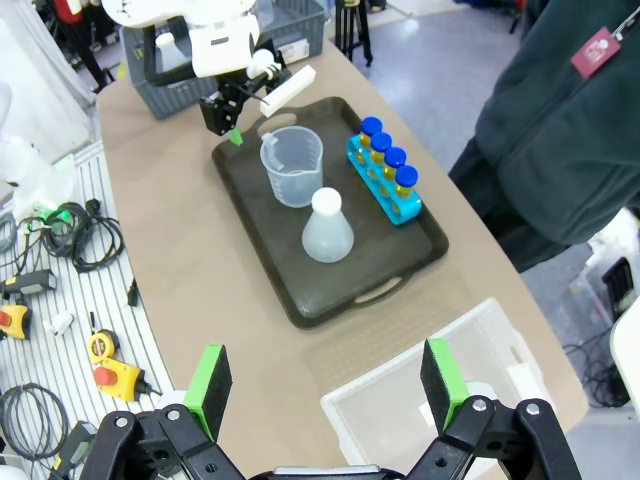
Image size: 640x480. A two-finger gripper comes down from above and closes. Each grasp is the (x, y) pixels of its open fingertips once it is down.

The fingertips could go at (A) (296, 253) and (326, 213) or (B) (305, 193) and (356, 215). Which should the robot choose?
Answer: B

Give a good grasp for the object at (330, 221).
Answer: [[304, 195], [353, 222]]

